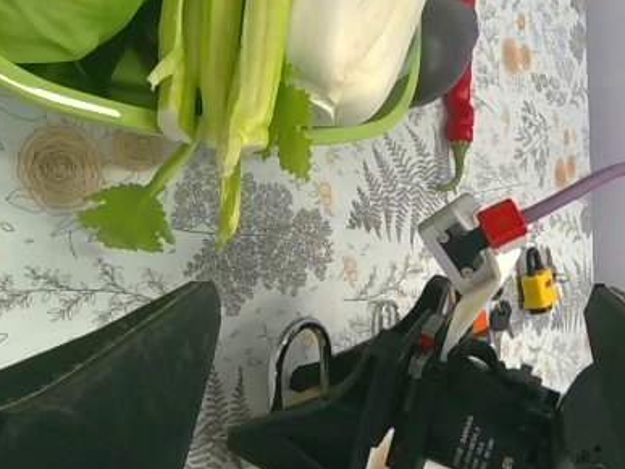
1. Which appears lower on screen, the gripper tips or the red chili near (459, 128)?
The gripper tips are lower in the image.
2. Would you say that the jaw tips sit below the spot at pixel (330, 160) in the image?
Yes.
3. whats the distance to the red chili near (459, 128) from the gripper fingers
The red chili near (459, 128) is 16.5 inches away.
